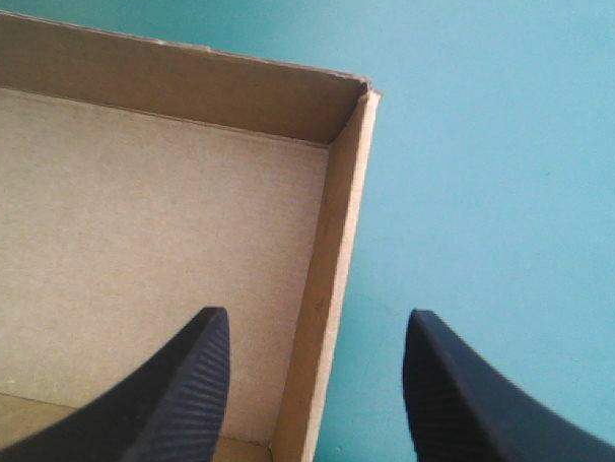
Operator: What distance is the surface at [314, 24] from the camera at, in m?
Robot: 0.302 m.
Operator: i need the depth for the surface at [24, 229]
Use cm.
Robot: 26.6 cm.
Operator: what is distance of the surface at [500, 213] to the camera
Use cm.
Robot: 29.5 cm.
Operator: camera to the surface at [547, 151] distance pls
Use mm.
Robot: 296 mm.
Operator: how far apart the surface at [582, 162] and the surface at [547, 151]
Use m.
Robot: 0.021 m.
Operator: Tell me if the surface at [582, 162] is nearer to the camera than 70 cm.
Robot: Yes.
